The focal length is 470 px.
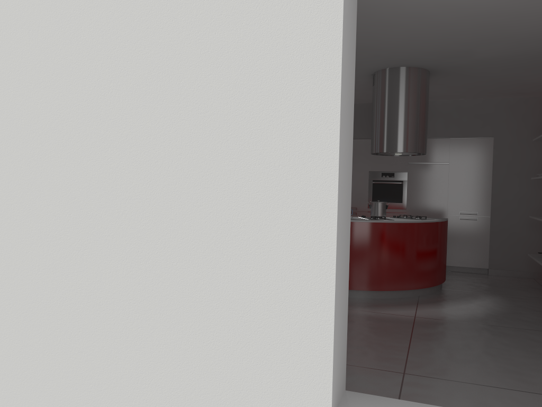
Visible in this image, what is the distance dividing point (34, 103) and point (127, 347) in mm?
1300

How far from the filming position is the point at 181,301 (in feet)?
6.90

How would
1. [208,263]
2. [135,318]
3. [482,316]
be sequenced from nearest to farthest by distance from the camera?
1. [208,263]
2. [135,318]
3. [482,316]

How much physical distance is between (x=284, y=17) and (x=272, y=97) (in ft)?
1.05

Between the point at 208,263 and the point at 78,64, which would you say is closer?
the point at 208,263

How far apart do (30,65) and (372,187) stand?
19.3 feet

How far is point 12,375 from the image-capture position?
2.45 meters

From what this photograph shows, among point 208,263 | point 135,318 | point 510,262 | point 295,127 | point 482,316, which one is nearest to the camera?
point 295,127

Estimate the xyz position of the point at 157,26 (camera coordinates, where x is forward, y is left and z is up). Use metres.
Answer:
(2.11, 0.51, 0.79)

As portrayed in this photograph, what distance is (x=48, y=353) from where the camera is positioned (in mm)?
2369

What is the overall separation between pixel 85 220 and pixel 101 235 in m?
0.12

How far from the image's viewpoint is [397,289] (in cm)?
529

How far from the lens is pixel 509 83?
592 cm

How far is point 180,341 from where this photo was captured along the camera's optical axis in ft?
6.92

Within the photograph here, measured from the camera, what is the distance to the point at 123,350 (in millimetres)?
2215

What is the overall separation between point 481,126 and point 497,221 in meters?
1.42

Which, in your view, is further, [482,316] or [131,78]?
[482,316]

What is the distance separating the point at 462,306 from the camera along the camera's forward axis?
16.5 feet

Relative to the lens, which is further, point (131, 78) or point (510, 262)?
point (510, 262)

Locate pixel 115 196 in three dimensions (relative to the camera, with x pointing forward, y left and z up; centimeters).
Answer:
(221, 73, 3)

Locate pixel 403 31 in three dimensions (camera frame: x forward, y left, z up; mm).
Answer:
(4059, -1147, 1490)

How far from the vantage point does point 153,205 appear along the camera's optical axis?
7.01 ft

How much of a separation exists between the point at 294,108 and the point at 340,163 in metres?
0.29
